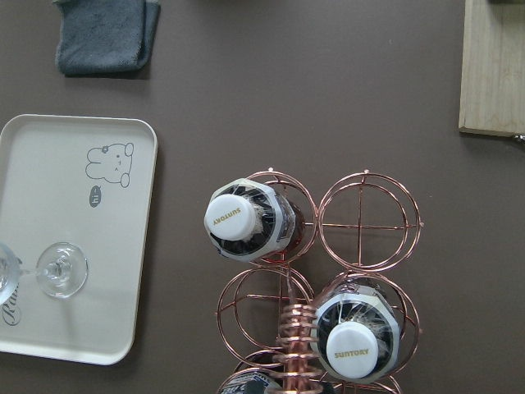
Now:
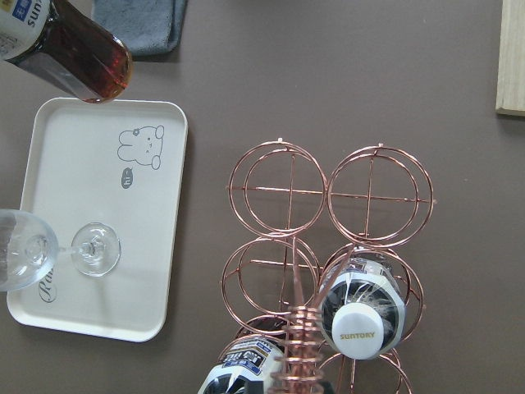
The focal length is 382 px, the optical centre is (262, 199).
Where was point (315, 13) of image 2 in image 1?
[284, 33]
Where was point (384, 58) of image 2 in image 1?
[351, 78]
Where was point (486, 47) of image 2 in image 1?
[449, 67]
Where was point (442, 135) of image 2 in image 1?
[408, 153]
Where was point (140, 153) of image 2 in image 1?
[109, 171]
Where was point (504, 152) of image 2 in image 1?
[467, 169]
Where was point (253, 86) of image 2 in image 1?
[223, 104]
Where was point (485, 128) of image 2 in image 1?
[449, 146]
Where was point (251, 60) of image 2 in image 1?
[221, 78]
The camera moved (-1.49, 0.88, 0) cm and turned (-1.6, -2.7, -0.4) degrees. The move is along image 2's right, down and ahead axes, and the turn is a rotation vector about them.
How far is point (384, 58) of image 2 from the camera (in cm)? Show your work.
Same point in image 1: (351, 78)
Lens distortion: small
Without the rotation = (351, 78) rotated by (1.6, 2.7, 0.4) degrees = (372, 65)
Parallax in x = 372 - 384 = -12 px
Pixels from centre = 372 - 262 = 110 px
Depth = (focal length * move right - pixels from centre * move ahead) / parallax = (382 * (-1.49) - 110 * 0) / (-12) = (-569.18 - 0) / (-12) = -569.18 / (-12) = 47.4 cm
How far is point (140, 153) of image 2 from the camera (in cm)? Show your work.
Same point in image 1: (109, 171)
Lens distortion: small
Without the rotation = (109, 171) rotated by (1.6, 2.7, 0.4) degrees = (129, 160)
Parallax in x = 129 - 140 = -11 px
Pixels from centre = 129 - 262 = -133 px
Depth = (focal length * move right - pixels from centre * move ahead) / parallax = (382 * (-1.49) - (-133) * 0) / (-11) = (-569.18 - 0) / (-11) = -569.18 / (-11) = 51.7 cm
